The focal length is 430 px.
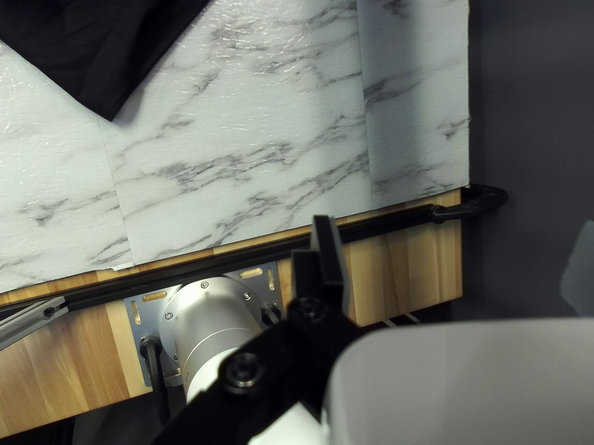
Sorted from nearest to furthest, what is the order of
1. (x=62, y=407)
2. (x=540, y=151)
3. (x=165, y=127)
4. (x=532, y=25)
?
(x=165, y=127) → (x=62, y=407) → (x=532, y=25) → (x=540, y=151)

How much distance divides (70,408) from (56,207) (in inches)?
9.67

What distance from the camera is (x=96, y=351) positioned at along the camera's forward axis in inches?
19.54

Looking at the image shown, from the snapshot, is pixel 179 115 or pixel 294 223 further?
pixel 294 223

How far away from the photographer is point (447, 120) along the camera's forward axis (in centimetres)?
58.7

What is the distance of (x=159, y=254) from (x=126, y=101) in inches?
6.71

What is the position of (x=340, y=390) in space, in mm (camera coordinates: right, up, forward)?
(7, -28, 73)

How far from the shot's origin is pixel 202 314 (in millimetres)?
448

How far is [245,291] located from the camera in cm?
52.2

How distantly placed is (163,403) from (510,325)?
51.3cm

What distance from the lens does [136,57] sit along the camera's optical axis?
0.428 m

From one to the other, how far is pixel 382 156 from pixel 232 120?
7.89 inches

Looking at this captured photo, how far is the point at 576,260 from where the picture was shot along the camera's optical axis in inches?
5.95

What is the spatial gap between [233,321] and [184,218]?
0.469ft

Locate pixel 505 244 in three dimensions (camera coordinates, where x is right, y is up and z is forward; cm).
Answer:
(31.2, -3.4, 67.2)

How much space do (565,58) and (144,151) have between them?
1.585 feet

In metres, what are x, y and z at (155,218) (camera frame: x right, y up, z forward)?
(-0.159, 0.005, 0.479)

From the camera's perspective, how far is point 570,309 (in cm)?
60.8

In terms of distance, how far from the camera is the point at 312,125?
1.708ft

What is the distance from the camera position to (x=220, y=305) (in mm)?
449

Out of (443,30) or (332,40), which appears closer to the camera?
(332,40)

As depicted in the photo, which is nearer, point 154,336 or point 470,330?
point 470,330

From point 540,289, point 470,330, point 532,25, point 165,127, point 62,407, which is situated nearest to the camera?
point 470,330
